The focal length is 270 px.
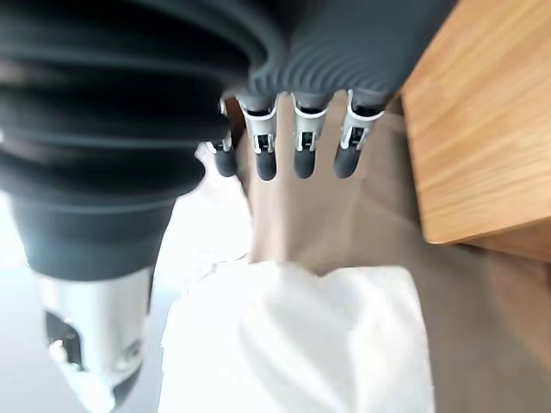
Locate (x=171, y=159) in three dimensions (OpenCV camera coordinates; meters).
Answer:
(-0.020, -0.013, 0.060)

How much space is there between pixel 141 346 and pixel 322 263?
0.258 metres

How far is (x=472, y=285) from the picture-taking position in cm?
36.1

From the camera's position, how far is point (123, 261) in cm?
6.6

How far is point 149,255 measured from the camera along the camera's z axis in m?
0.071

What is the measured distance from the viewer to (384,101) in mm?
100

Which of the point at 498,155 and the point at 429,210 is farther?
the point at 429,210

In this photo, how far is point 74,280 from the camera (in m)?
0.066

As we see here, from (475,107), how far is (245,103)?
0.287m

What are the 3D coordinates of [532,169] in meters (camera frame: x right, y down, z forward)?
(0.224, -0.041, 0.224)

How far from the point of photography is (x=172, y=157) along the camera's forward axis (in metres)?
0.060

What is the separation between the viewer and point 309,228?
1.139ft

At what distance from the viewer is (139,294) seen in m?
0.077

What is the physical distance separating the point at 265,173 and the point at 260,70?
0.104 m

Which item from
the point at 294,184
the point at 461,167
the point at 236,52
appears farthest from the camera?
the point at 294,184

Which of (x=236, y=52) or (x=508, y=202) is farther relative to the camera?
(x=508, y=202)

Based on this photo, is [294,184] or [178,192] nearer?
[178,192]

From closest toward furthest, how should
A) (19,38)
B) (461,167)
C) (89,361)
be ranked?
(19,38) < (89,361) < (461,167)

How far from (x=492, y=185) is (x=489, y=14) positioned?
0.173 metres

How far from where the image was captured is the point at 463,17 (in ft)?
0.964

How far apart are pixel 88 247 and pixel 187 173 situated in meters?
0.028

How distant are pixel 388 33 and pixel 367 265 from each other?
0.999 feet

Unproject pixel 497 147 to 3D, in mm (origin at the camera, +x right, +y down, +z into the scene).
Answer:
(220, -68, 255)
